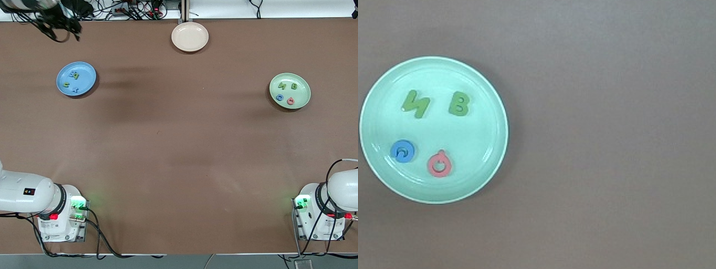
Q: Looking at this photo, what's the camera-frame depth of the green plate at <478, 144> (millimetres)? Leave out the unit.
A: 586
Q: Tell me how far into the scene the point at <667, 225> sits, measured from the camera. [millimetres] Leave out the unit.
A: 633
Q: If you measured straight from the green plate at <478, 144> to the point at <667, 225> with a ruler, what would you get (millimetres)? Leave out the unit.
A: 293
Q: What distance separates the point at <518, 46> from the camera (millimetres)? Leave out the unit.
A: 574
